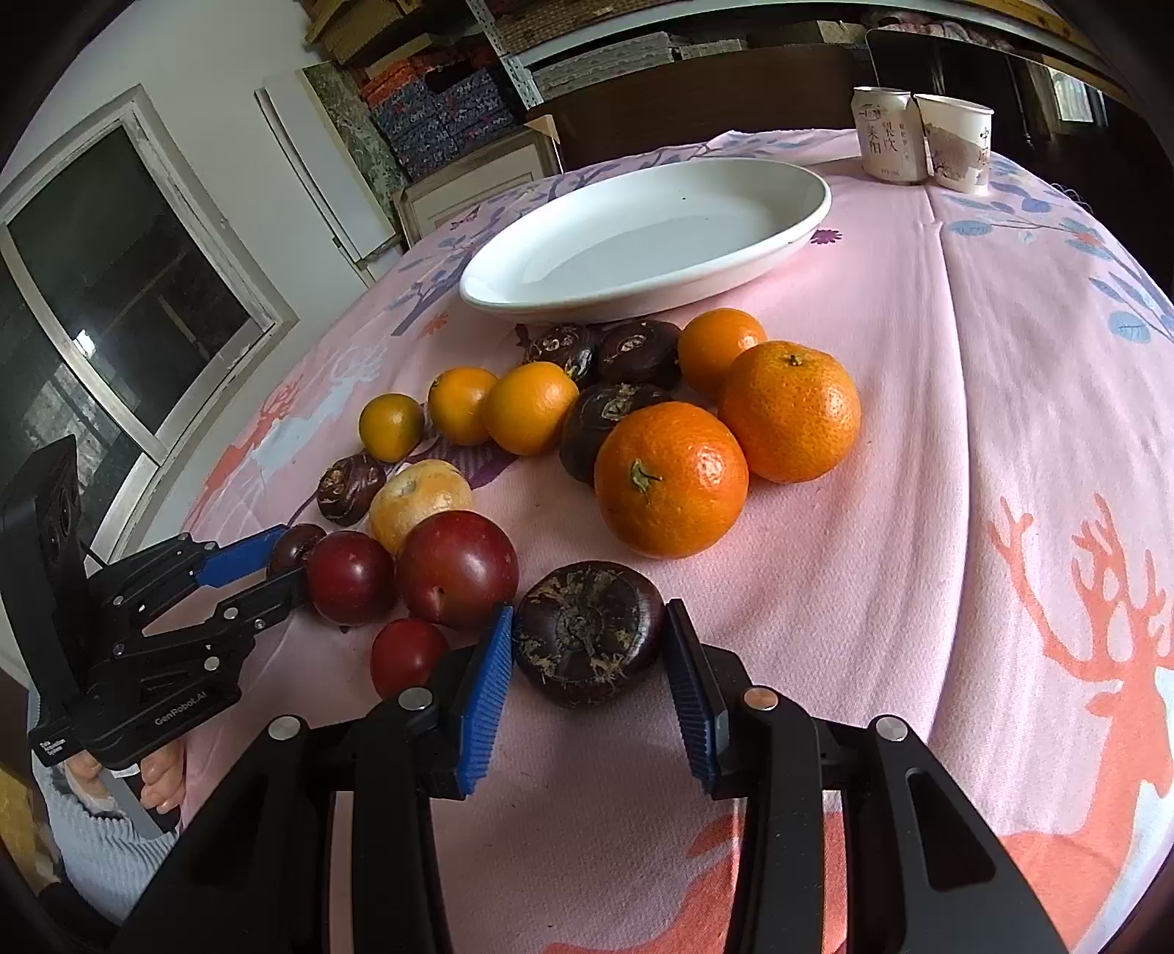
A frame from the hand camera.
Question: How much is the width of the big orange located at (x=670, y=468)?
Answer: 4 cm

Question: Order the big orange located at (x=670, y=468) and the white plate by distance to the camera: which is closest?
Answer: The big orange

